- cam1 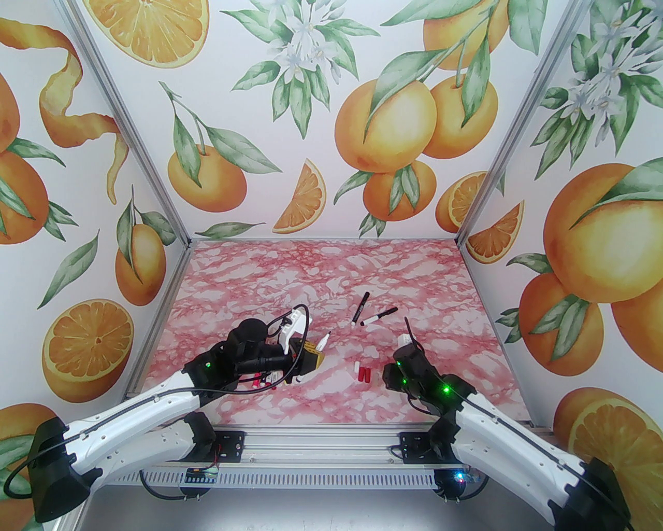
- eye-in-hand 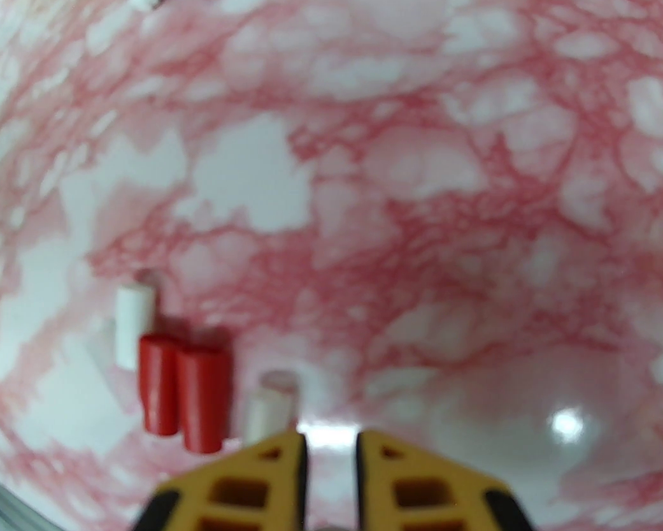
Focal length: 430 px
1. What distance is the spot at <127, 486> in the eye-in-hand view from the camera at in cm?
17
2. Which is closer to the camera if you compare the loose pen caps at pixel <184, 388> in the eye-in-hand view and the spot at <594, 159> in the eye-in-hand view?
spot at <594, 159> in the eye-in-hand view
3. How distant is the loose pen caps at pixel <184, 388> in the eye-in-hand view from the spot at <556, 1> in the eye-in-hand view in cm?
18
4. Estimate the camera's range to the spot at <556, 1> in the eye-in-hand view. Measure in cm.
11
